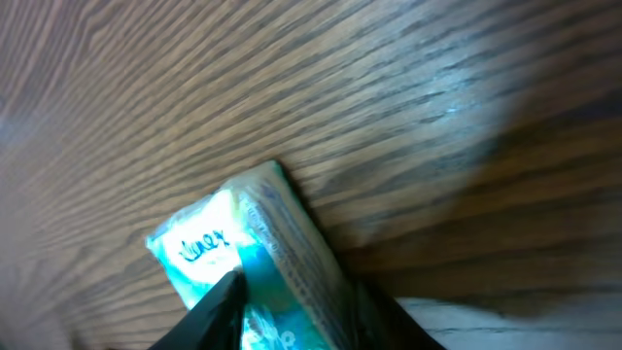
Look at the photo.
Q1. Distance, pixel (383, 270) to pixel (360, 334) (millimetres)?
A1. 19 mm.

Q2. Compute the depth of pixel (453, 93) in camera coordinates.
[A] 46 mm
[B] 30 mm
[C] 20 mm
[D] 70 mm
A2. D

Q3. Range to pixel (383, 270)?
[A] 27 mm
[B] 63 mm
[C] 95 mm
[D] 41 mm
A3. C

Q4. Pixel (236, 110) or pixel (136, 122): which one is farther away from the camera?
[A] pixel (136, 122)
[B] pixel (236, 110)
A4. A

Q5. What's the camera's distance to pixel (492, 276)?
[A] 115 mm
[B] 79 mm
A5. B

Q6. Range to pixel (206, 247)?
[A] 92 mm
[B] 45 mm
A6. A

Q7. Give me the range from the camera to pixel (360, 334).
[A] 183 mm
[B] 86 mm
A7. B

